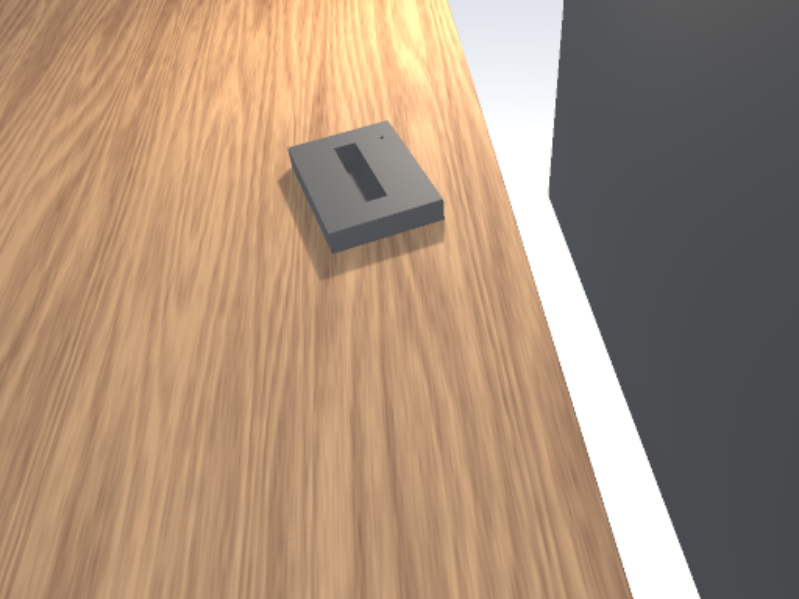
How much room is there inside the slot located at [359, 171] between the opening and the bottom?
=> 2.8 cm
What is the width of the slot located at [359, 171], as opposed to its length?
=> 3.0 cm
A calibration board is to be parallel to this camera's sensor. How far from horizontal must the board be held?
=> 45°
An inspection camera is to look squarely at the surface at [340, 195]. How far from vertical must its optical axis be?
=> 0°
